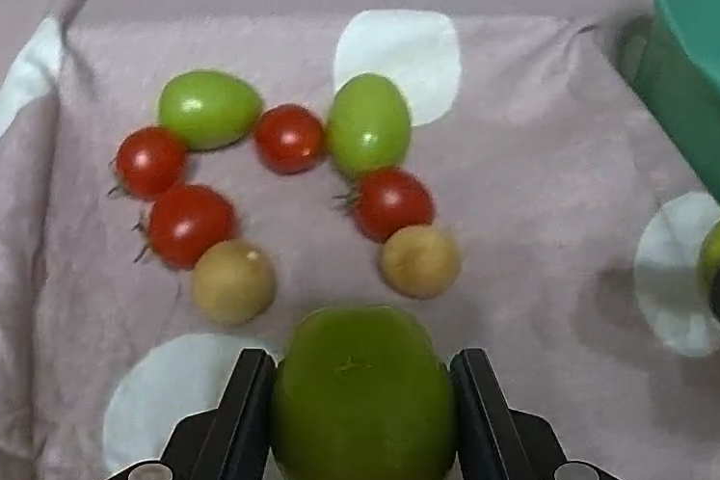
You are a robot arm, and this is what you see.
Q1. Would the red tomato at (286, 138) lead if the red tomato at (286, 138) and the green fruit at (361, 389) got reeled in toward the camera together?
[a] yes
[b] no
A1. b

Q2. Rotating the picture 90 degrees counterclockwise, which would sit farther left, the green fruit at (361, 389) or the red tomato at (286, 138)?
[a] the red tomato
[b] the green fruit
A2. a

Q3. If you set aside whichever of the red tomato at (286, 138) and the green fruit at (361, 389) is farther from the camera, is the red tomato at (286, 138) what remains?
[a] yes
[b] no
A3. b

